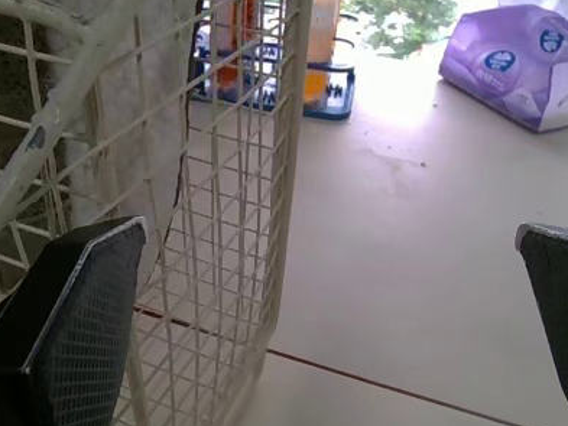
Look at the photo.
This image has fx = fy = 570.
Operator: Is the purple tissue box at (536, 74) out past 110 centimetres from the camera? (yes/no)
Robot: no
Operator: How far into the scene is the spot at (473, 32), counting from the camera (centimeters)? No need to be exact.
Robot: approx. 56 centimetres
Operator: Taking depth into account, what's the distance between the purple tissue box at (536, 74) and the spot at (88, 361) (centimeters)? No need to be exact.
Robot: approx. 52 centimetres
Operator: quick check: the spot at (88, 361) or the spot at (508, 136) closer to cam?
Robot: the spot at (88, 361)
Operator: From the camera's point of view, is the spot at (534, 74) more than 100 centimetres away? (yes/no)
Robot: no
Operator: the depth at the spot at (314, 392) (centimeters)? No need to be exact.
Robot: approx. 24 centimetres
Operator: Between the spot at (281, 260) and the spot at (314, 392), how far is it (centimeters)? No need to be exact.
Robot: approx. 6 centimetres
